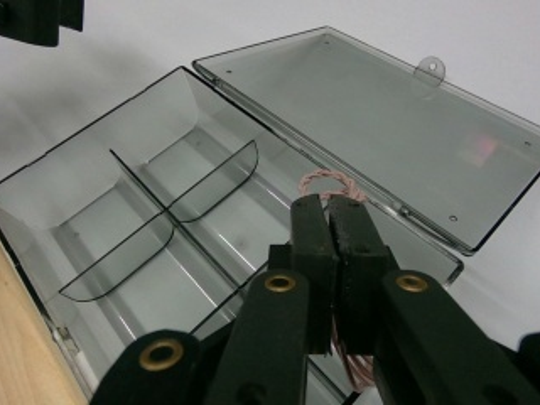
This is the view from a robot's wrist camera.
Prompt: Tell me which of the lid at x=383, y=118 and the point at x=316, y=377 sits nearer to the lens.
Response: point at x=316, y=377

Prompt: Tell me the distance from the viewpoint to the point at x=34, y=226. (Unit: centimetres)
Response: 21.0

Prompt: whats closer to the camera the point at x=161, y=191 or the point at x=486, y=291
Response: point at x=486, y=291

